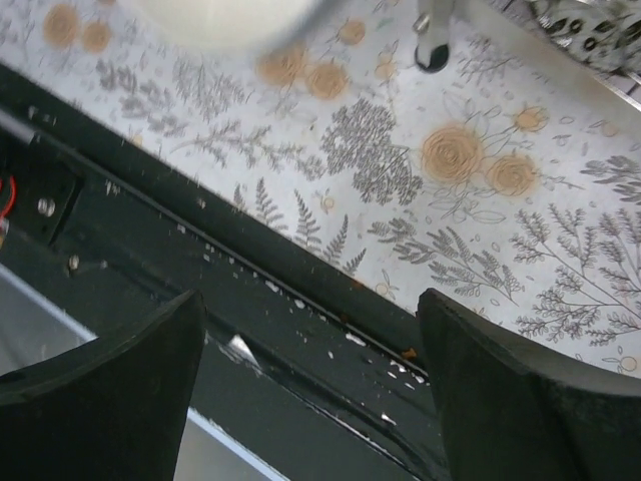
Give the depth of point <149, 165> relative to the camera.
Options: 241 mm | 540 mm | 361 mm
361 mm
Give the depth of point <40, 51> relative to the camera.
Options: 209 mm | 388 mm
388 mm
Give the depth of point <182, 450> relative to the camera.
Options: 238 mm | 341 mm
341 mm
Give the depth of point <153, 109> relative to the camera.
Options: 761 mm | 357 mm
357 mm
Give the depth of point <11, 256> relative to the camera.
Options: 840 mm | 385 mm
385 mm
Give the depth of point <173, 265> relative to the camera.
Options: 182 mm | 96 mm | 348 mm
348 mm
